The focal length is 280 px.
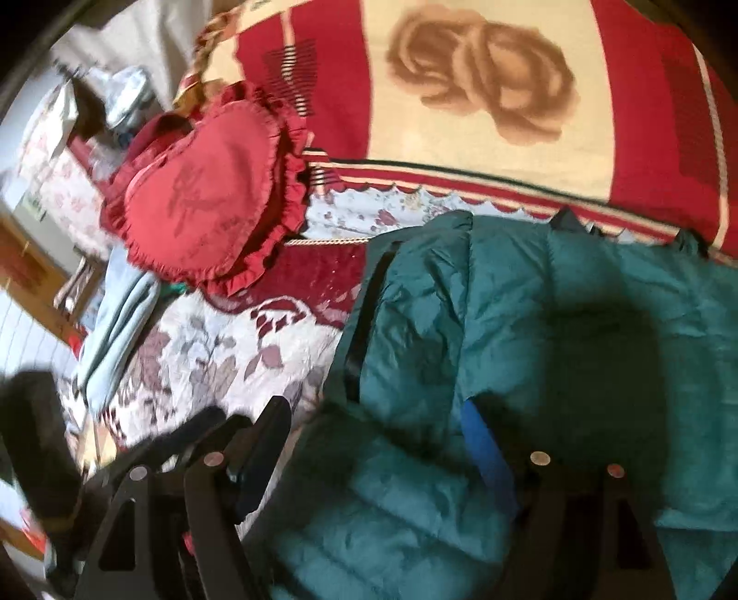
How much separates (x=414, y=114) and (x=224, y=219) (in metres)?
0.314

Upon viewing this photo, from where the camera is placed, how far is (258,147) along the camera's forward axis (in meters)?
0.355

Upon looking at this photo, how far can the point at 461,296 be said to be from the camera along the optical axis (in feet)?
0.488

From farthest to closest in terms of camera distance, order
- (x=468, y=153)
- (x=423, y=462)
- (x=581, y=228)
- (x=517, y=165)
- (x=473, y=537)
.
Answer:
(x=468, y=153)
(x=517, y=165)
(x=581, y=228)
(x=423, y=462)
(x=473, y=537)

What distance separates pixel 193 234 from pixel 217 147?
155 mm

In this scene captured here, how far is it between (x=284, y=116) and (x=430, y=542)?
0.548 m

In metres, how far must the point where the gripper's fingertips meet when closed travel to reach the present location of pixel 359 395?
0.031

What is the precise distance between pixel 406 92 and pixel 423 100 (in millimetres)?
24

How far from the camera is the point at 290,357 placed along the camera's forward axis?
0.319 m

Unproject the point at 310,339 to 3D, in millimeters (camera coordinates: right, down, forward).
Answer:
(-68, 13, 315)

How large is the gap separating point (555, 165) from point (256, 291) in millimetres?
448

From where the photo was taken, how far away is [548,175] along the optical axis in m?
0.204

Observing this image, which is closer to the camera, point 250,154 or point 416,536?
point 416,536

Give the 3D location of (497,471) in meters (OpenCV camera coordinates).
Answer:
(0.039, 0.044, 0.073)

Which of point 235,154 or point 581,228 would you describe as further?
point 235,154

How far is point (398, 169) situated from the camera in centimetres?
29.3

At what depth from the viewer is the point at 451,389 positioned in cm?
14.7

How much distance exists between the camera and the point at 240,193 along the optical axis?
0.371 metres

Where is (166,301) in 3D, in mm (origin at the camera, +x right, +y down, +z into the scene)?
(-392, -51, 442)

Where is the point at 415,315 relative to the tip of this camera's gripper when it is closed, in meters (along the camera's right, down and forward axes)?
(0.023, -0.043, 0.025)

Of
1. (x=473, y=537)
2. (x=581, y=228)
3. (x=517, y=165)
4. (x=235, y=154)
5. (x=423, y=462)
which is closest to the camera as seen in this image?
(x=473, y=537)

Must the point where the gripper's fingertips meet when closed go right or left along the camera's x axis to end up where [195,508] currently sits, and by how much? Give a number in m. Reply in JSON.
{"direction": "left", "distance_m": 0.045}

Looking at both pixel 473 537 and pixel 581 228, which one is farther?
pixel 581 228

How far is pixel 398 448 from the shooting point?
164 millimetres

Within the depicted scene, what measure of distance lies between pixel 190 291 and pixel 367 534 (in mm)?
491

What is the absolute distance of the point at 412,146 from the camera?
27.1 centimetres

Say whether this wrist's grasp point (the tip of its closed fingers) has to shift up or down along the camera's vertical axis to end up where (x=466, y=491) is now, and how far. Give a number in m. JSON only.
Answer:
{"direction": "down", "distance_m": 0.054}
